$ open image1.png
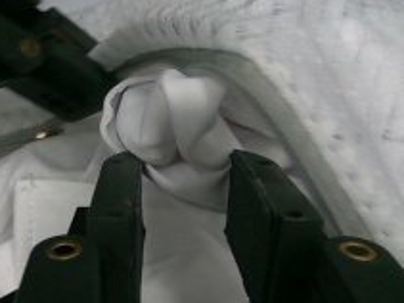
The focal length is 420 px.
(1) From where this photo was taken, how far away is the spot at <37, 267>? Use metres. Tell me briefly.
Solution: 0.063 meters or so.
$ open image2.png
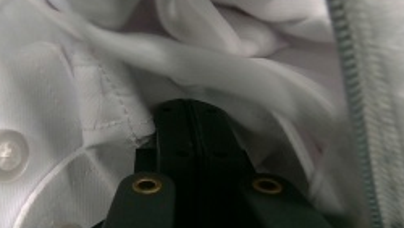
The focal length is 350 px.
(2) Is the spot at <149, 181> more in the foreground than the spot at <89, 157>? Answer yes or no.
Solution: yes
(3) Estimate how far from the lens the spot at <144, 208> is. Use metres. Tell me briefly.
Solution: Maybe 0.062 meters.
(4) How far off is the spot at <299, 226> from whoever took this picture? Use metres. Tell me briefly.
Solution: Maybe 0.063 meters.
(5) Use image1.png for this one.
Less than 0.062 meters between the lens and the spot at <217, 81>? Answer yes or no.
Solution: no
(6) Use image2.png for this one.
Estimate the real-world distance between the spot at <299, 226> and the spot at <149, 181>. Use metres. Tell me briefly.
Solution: 0.029 meters
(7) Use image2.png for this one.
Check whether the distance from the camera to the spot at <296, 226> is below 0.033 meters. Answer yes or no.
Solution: no
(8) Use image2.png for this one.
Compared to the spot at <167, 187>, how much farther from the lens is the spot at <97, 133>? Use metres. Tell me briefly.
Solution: Close to 0.042 meters.
